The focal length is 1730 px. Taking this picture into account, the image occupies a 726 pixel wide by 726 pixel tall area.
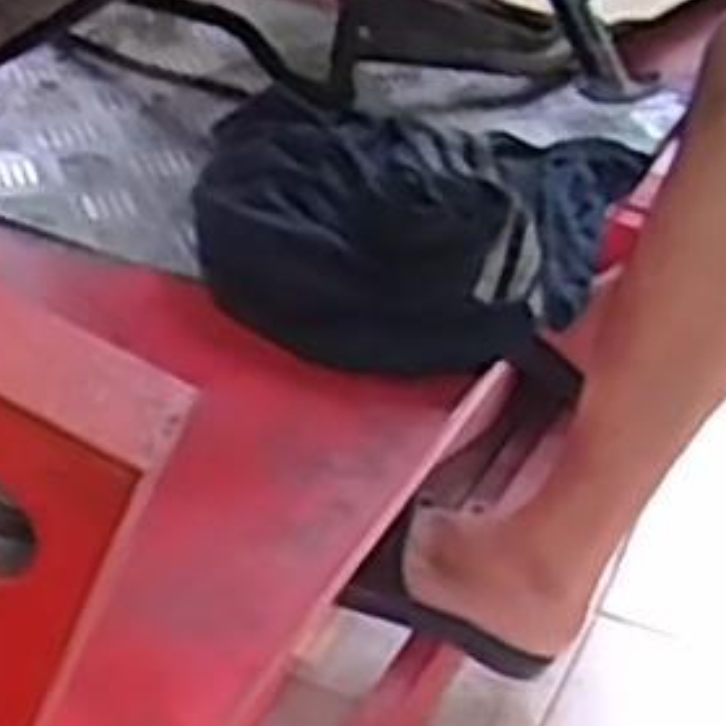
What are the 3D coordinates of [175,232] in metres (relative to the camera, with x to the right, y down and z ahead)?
(-0.113, -0.078, 1.035)

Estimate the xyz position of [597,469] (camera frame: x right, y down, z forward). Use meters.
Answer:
(0.178, 0.081, 1.328)

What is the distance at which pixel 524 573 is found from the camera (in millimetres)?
1376

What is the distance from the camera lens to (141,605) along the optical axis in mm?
746

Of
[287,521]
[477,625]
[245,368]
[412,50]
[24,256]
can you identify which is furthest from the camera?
[477,625]

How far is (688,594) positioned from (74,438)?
1390mm

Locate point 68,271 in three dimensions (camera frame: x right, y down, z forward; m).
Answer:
(-0.173, -0.054, 1.009)

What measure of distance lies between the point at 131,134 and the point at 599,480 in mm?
455

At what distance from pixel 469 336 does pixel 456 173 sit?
0.117 m

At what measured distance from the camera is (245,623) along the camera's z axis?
0.754m

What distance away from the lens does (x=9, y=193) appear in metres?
1.066

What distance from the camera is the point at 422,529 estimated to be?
4.420ft

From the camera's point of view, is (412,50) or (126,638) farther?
(412,50)

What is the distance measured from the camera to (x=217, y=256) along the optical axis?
959 millimetres

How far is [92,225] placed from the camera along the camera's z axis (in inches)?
41.03

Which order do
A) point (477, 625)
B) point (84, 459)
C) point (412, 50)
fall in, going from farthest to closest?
point (477, 625) → point (412, 50) → point (84, 459)

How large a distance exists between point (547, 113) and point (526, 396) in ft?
1.825

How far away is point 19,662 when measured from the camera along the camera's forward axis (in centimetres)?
27.3

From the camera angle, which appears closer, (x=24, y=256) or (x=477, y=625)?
(x=24, y=256)

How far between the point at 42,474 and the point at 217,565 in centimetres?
53.8

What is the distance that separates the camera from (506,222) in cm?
96.4

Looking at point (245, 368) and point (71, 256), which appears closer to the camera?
point (245, 368)

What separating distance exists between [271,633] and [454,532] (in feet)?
1.980
